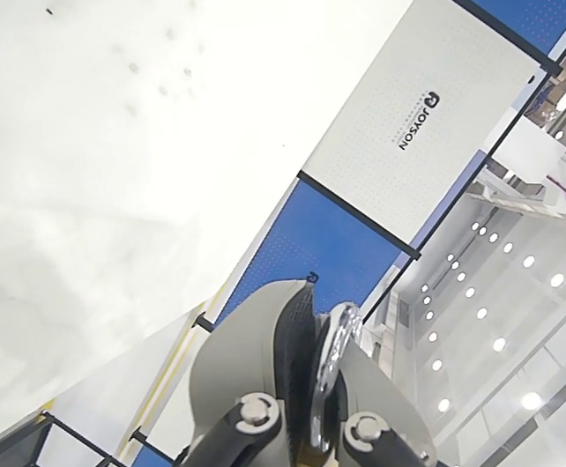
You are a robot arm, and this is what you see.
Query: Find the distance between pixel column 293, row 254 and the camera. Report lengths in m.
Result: approx. 3.29 m
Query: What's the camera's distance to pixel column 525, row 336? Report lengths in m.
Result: approx. 9.48 m
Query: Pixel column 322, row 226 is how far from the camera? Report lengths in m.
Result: approx. 3.21 m
